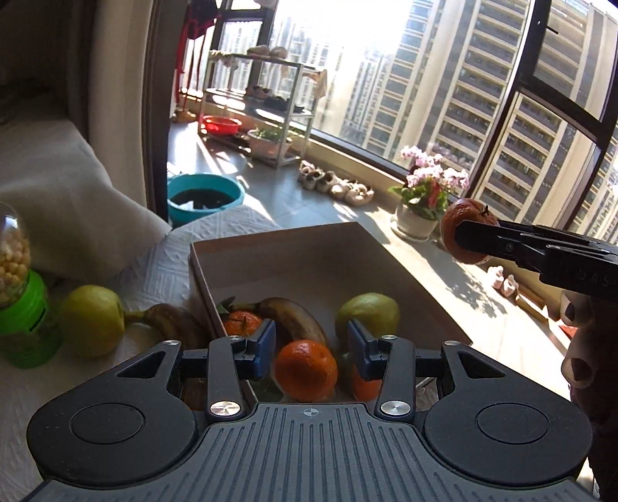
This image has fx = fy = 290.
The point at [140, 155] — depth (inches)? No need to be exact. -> 16 inches
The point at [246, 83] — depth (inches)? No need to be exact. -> 88 inches
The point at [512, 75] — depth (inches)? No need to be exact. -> 47 inches
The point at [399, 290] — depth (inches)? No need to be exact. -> 12 inches
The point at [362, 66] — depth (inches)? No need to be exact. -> 71 inches
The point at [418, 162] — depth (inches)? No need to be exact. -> 60 inches
